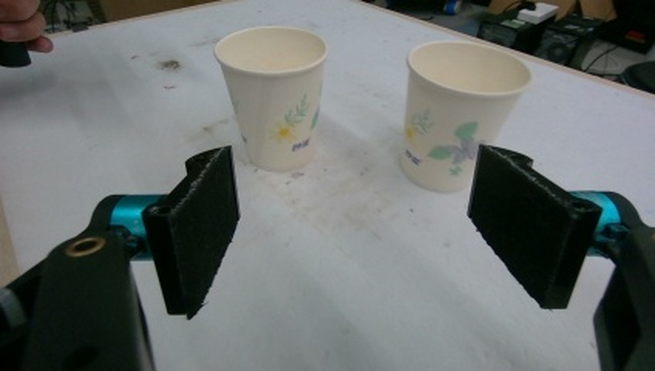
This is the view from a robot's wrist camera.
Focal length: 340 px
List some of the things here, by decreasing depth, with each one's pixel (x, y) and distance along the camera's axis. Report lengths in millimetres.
- black electronic box: [569, 39], 1404 mm
- black electronic box: [505, 30], 1383 mm
- white paper cup: [272, 74], 184 mm
- white paper cup: [461, 95], 174 mm

